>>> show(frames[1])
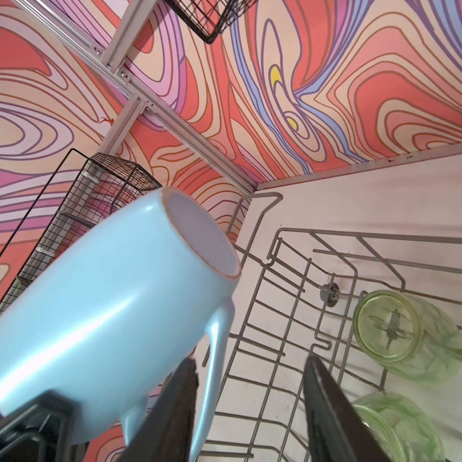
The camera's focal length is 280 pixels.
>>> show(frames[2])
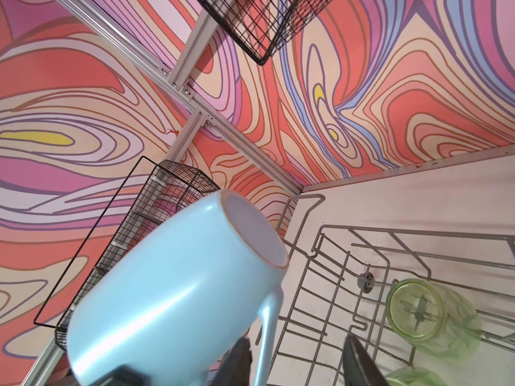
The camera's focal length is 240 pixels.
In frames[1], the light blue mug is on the left.
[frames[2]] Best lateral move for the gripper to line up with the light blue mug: left.
